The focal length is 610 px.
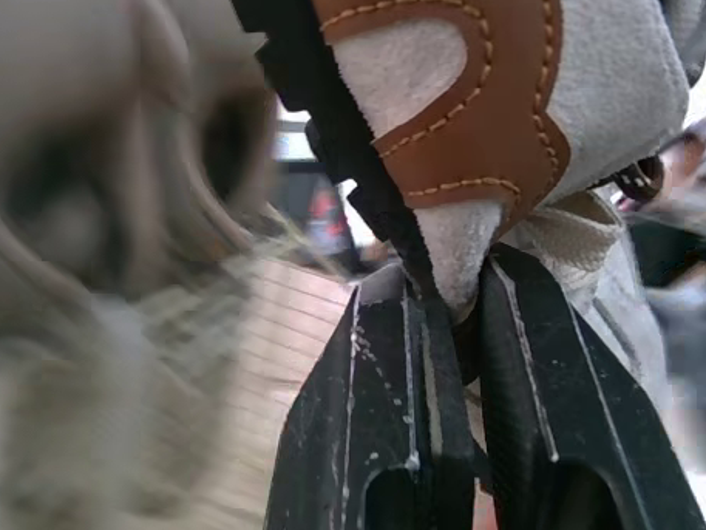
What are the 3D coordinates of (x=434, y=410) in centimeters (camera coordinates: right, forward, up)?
(0.9, 6.5, -1.5)

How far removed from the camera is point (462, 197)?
0.075 m

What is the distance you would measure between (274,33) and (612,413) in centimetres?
5.9

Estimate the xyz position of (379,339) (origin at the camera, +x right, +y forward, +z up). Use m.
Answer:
(0.003, 0.069, -0.008)

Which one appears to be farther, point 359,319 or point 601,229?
point 601,229

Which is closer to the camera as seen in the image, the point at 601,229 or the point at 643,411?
the point at 643,411

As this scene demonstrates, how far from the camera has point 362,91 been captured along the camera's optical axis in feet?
0.242

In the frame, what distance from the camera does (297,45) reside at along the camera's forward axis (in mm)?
76

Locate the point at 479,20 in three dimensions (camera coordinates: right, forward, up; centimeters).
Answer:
(1.4, 6.7, 2.7)

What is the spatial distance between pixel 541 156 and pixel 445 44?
0.018 meters

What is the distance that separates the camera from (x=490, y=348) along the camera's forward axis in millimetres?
76

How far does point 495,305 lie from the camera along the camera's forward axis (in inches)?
2.99

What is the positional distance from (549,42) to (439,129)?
0.052ft

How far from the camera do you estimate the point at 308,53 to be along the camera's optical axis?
0.076m

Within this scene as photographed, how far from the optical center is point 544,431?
2.40 inches

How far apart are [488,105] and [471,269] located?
0.021 m

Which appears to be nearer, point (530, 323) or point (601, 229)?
point (530, 323)

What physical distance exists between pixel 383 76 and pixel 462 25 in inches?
0.42

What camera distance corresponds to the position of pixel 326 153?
0.083 m

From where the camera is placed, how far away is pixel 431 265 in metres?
0.081
